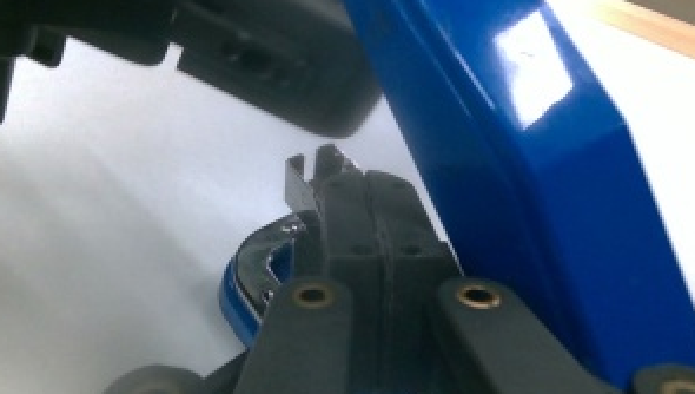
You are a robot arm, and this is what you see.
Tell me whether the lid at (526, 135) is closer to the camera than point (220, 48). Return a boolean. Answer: true
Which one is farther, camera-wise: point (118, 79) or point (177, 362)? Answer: point (118, 79)
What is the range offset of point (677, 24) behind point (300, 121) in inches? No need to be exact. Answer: 9 inches
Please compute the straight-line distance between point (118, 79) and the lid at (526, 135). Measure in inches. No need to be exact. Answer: 8 inches
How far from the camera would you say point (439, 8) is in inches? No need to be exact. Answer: 3 inches
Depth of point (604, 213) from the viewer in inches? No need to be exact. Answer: 3 inches
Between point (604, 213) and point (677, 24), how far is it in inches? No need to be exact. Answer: 14 inches
